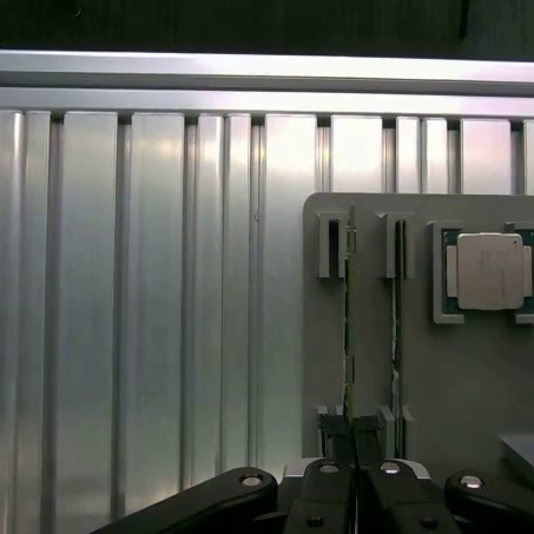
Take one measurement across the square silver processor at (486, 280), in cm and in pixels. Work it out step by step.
True span ≈ 4.2 cm
Edge pixels: (486, 233), (486, 309)
Apparent span = 309 - 233 = 76 px
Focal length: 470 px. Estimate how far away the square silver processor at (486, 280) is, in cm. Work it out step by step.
Depth = focal length × true span / apparent span = 470 × 4.2 / 76 = 26.0 cm
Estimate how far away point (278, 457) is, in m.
0.270
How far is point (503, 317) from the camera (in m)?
0.272
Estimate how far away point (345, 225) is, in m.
0.246
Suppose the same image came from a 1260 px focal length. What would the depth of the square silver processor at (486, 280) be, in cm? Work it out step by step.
Depth = focal length × true span / apparent span = 1260 × 4.2 / 76 = 69.6 cm
